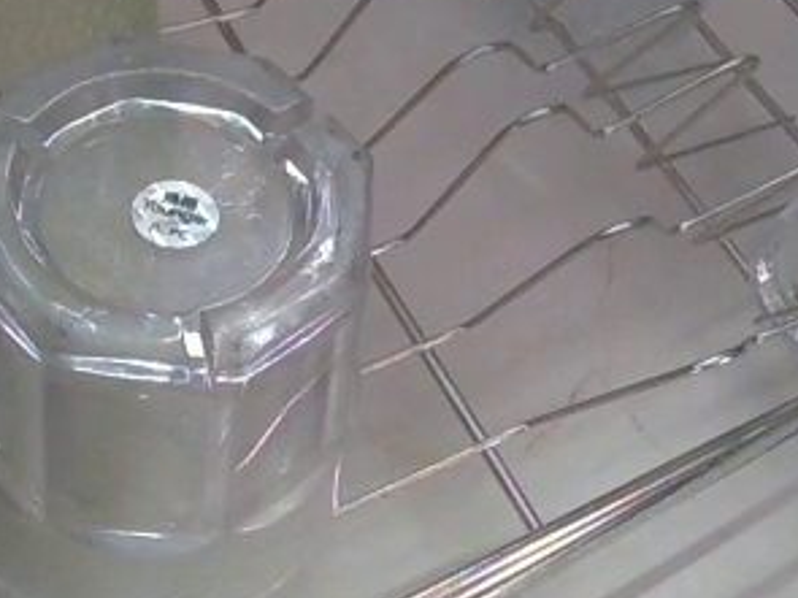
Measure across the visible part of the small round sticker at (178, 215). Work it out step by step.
True size ≈ 1.2 cm
Endpoints: (133, 215), (217, 215)
Size in pixels = 217 − 133 = 84 px
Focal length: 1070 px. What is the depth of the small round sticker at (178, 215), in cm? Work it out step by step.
Distance = focal length × true size / size in pixels = 1070 × 1.2 / 84 = 15.3 cm
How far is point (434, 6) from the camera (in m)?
0.377
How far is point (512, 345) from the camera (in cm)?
30.7
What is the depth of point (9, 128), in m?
0.161
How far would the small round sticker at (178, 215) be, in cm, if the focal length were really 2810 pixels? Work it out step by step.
Distance = focal length × true size / size in pixels = 2810 × 1.2 / 84 = 40.1 cm
